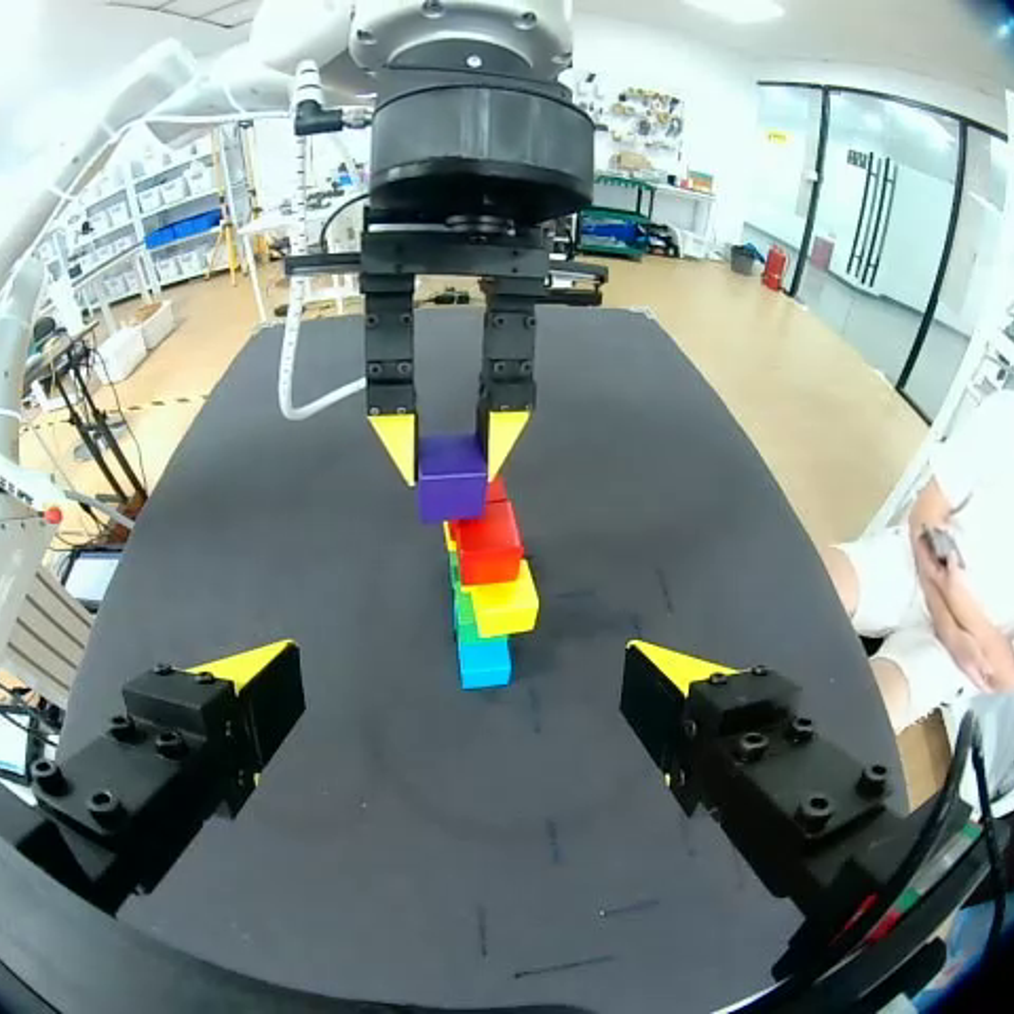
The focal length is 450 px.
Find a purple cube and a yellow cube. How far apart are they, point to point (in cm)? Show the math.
Purple cube: pixel (453, 470), depth ≈ 19.9 cm
Yellow cube: pixel (503, 607), depth ≈ 22.1 cm
Difference in the image plane ≈ 7.2 cm
Depth difference = 22.1 − 19.9 = 2.2 cm
Total distance = √(difference in the image plane² + depth difference²) = √(7.2² + 2.2²) = 7.5 cm
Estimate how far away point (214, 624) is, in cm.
29.8
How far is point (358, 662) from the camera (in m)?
0.285
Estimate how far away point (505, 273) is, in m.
0.162
